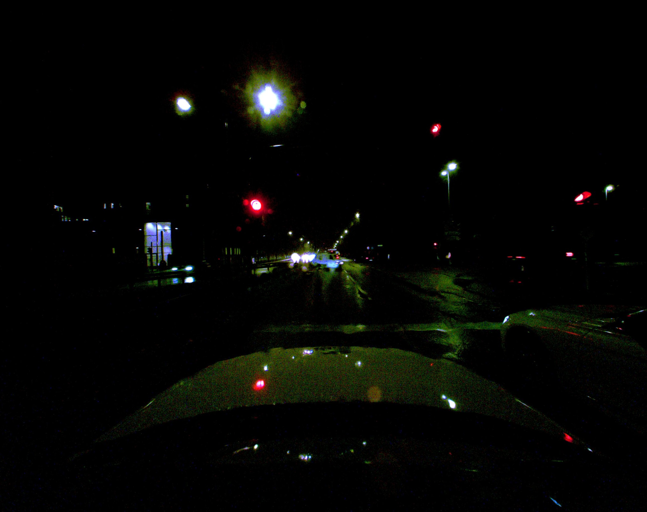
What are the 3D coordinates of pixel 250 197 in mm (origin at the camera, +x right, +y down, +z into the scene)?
(-2887, -2086, 9005)

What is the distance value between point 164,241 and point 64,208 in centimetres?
3040

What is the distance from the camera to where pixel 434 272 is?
18456 mm

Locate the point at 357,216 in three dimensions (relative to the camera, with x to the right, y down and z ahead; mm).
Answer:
(6830, -8768, 56129)

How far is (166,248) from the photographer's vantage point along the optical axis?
28.7 meters

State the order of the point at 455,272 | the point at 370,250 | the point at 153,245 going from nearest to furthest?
the point at 455,272
the point at 153,245
the point at 370,250

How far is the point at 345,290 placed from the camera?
1035 centimetres

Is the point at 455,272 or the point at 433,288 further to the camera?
the point at 455,272

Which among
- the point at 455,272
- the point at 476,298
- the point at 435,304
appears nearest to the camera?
the point at 435,304

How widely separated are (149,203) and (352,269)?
4014cm

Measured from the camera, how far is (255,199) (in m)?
8.89

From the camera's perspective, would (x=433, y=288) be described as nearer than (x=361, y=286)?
Yes

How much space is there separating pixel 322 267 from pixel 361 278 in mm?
9198

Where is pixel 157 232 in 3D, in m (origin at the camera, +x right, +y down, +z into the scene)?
(-19.96, -2.60, 28.30)

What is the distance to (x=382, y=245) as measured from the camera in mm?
45964

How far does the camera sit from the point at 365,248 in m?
52.9

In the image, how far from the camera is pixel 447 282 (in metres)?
12.4

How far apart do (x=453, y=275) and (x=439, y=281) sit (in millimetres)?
3590

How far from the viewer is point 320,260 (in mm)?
23611

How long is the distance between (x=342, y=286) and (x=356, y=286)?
76 centimetres

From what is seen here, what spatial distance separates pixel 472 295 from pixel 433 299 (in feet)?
6.14

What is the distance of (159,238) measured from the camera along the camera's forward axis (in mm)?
28403

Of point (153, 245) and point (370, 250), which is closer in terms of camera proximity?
point (153, 245)
